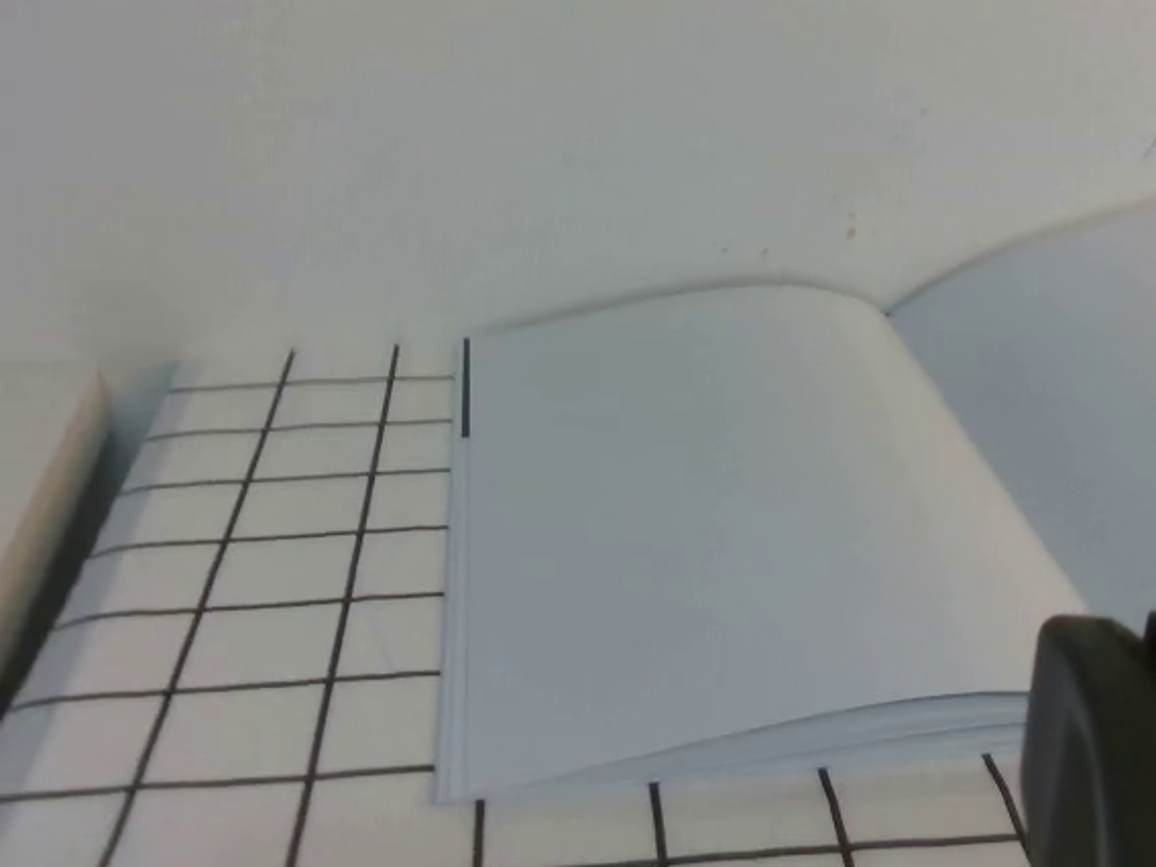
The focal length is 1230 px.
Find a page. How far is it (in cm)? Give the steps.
Position in the image: (735, 526)
Edges: (460, 568), (985, 466)
Apparent span = √((985 − 460)² + (568 − 466)²) = 535 px
True span ≈ 20.7 cm
Depth = focal length × true span / apparent span = 1230 × 20.7 / 535 = 47.6 cm
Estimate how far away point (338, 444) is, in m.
0.53
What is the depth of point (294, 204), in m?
0.55
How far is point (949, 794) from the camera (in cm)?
34.7
